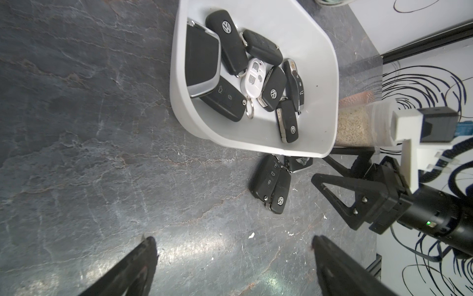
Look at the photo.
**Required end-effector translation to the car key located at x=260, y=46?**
3.3 cm right; 10.2 cm up; 18.4 cm forward.

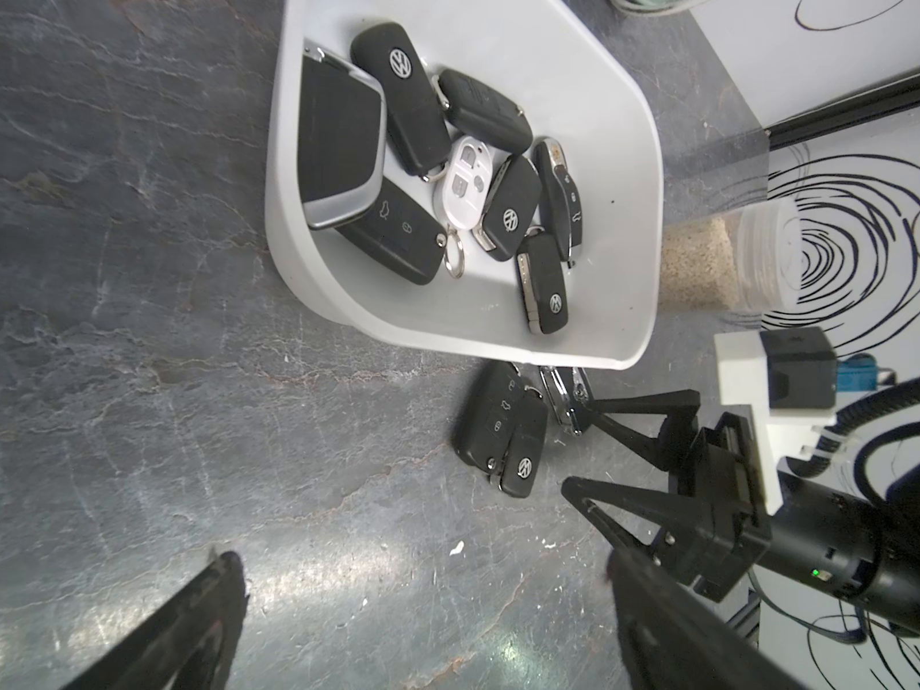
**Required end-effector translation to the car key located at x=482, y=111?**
3.2 cm right; 10.1 cm up; 18.5 cm forward.

